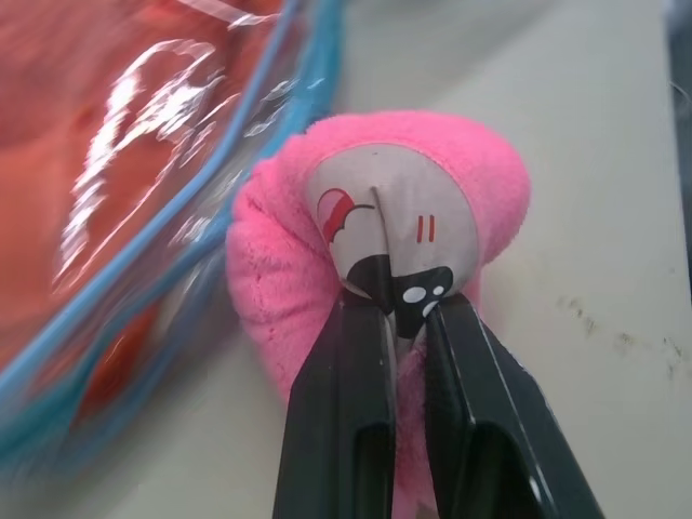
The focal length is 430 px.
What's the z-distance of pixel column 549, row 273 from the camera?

142 mm, roughly.

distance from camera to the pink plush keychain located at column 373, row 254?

Somewhere near 76 mm.

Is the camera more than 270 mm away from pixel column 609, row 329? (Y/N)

N

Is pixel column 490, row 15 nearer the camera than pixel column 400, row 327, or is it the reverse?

Pixel column 400, row 327 is closer.

